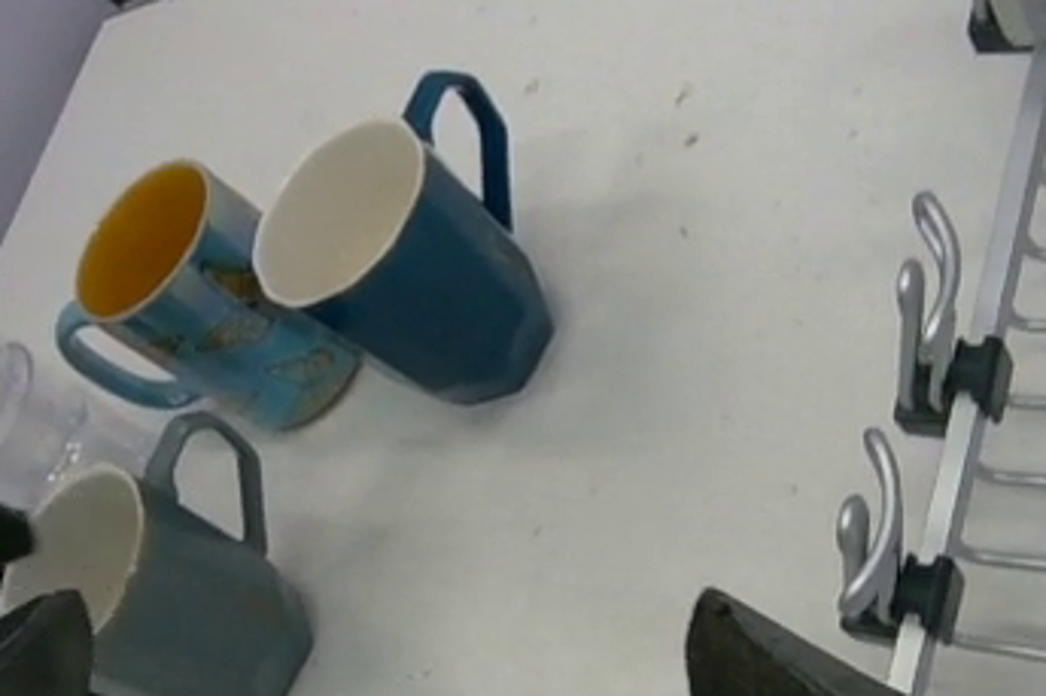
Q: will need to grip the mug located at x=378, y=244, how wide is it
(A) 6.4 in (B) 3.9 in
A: (B)
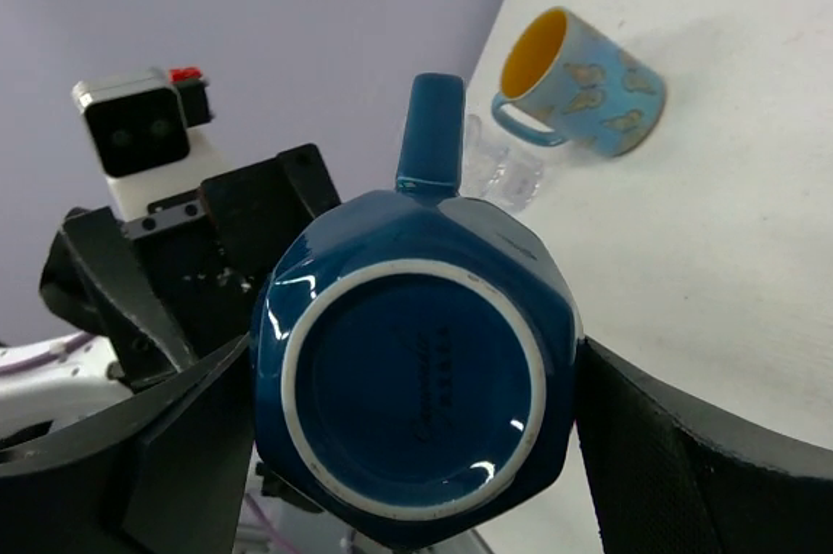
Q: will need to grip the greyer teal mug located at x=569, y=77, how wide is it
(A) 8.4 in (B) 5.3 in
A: (B)
